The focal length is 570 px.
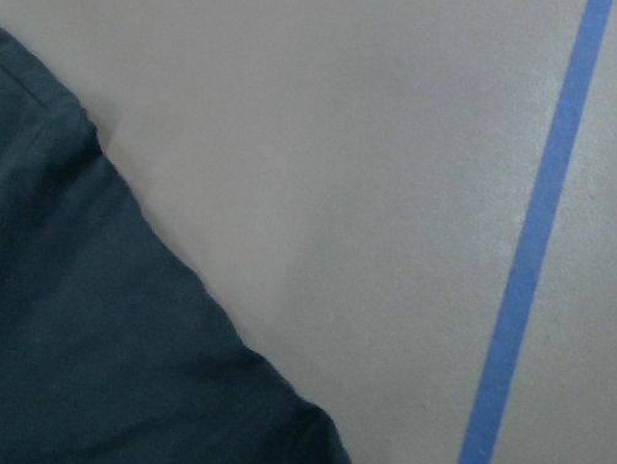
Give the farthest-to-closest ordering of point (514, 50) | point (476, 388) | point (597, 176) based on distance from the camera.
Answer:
point (514, 50) > point (597, 176) > point (476, 388)

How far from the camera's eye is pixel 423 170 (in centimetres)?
22.6

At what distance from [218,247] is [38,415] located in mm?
89

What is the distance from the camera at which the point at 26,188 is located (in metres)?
0.23

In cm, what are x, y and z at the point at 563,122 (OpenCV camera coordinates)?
(10.2, -4.4, 22.8)

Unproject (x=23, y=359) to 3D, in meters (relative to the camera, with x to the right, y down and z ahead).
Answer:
(-0.107, 0.048, 0.213)

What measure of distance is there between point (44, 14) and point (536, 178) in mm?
239

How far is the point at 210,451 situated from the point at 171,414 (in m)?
0.02

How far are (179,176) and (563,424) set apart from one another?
0.17m

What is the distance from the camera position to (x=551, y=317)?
0.663ft

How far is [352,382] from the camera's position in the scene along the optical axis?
0.20 m

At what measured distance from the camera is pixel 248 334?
0.21 meters

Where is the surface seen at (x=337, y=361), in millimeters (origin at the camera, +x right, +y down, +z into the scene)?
(11, 46, 204)

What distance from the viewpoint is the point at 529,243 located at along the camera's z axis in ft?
0.69

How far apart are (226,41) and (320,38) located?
0.04m

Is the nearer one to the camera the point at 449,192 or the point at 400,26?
the point at 449,192

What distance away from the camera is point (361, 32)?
0.826 feet

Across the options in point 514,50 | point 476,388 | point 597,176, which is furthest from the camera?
point 514,50

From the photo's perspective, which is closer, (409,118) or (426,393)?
(426,393)

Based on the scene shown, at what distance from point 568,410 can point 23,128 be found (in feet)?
0.79

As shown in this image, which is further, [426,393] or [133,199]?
[133,199]

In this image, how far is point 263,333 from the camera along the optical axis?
0.688ft

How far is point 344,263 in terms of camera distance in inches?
8.50
